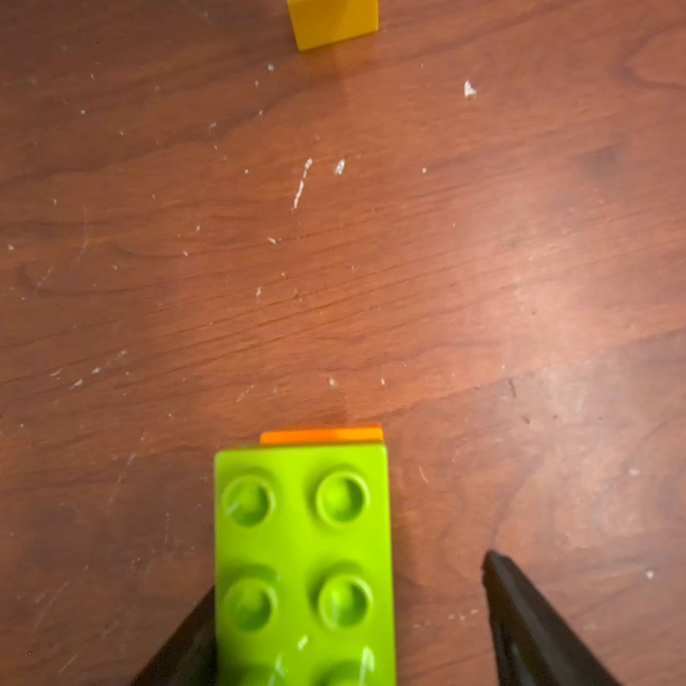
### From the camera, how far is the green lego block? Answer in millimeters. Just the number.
68

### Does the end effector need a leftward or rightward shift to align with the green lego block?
left

